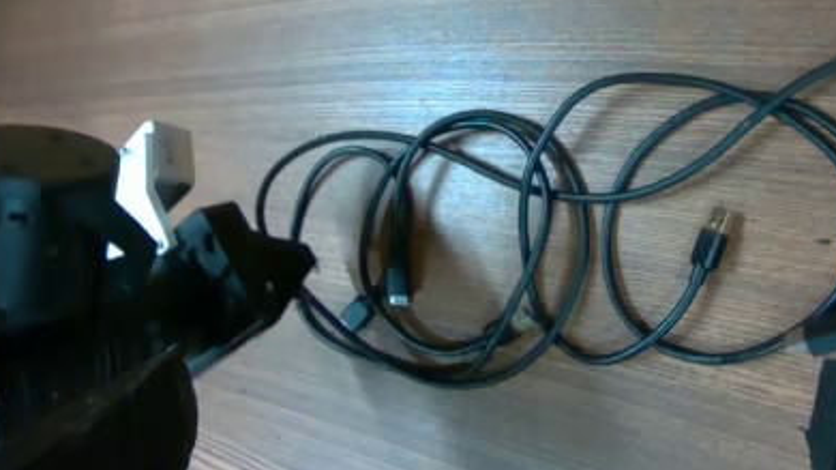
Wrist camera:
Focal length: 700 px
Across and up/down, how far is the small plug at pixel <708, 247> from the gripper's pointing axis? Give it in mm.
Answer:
Right by 96 mm, then down by 123 mm.
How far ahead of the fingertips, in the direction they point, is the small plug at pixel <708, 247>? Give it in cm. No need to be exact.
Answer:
22 cm.
